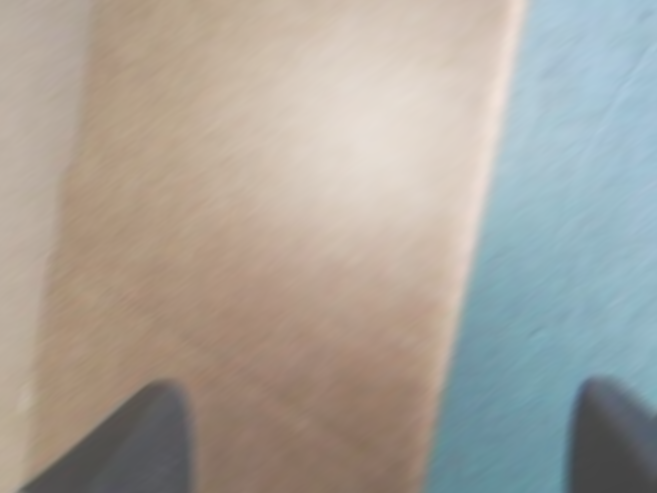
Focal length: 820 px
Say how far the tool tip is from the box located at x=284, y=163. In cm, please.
The fingertips are 4.6 centimetres from the box located at x=284, y=163.
